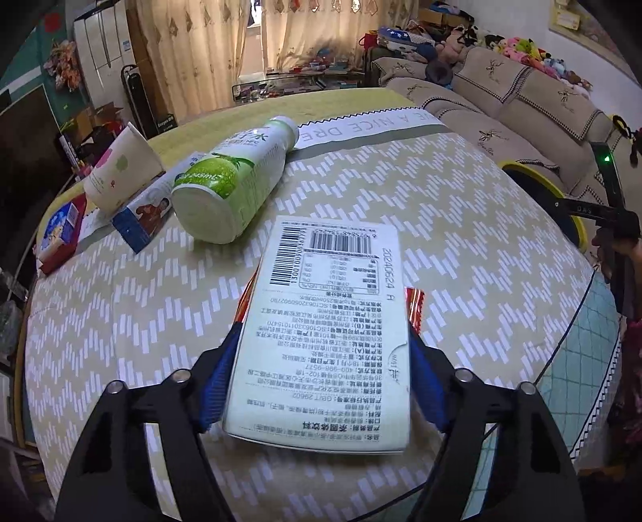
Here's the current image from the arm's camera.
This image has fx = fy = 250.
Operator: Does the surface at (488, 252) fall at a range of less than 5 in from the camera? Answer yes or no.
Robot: no
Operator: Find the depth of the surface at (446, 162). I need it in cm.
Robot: 24.0
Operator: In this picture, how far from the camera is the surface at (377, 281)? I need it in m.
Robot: 0.114
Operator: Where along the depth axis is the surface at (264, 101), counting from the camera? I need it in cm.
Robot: 29.0
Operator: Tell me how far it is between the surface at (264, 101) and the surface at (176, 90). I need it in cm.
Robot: 256.2
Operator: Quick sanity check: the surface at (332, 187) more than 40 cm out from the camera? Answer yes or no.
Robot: no
